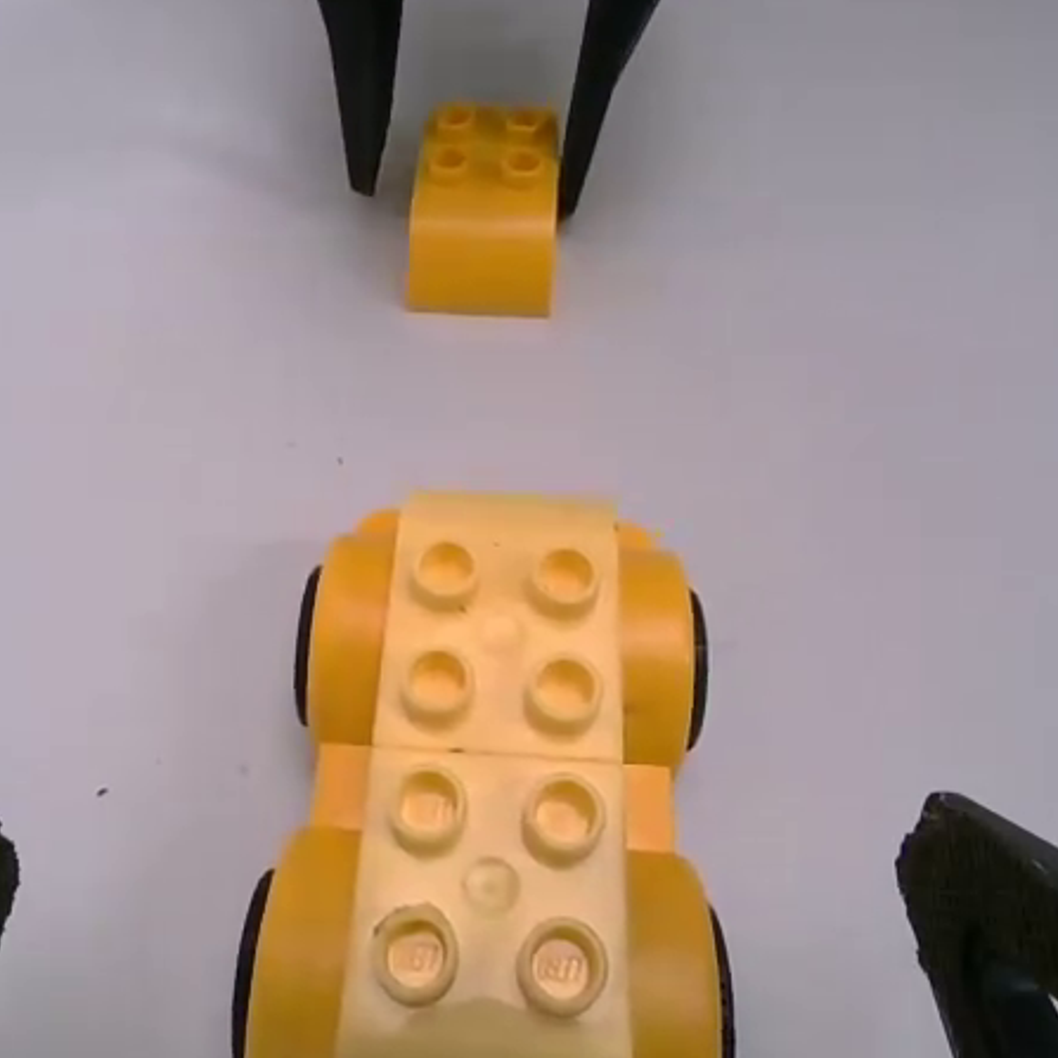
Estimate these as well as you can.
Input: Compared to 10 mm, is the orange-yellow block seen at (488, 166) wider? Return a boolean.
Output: True
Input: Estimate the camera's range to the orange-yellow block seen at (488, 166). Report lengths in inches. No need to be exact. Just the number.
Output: 8
